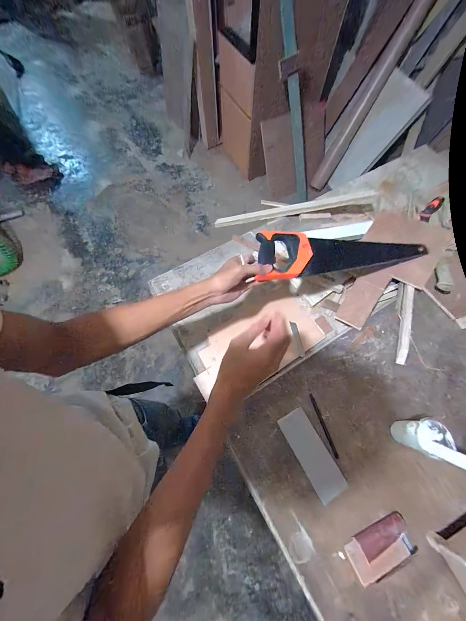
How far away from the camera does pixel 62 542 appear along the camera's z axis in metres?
0.30

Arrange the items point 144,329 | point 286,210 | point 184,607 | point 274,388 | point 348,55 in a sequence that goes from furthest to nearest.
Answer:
point 348,55
point 184,607
point 286,210
point 274,388
point 144,329

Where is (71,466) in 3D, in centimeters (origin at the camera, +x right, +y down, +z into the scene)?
(-24.6, 23.8, 34.8)

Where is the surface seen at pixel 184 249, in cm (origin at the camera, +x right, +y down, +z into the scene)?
(-37.5, -46.4, 174.6)

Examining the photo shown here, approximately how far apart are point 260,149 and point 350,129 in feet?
2.14

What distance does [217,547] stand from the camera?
3.598 ft

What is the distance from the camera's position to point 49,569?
0.28 metres

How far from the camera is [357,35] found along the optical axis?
137.4 cm

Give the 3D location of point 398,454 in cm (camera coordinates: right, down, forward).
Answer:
(35.4, 30.8, 48.8)

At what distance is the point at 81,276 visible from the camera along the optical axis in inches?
65.94

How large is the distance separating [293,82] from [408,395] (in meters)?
1.65

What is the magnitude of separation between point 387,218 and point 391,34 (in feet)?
4.91

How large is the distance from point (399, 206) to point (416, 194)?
0.296 ft

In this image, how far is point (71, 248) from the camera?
174.6cm

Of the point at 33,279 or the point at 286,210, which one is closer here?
the point at 286,210

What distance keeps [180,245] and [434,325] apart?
5.189ft

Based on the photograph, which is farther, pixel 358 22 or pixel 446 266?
pixel 358 22

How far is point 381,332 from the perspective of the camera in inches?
23.39

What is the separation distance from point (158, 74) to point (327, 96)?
1357 millimetres

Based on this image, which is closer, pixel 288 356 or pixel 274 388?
pixel 274 388

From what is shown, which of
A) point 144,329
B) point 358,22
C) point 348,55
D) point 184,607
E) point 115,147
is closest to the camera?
point 144,329

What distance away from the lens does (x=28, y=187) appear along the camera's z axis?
77.32 inches

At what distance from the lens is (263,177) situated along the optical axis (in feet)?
6.65
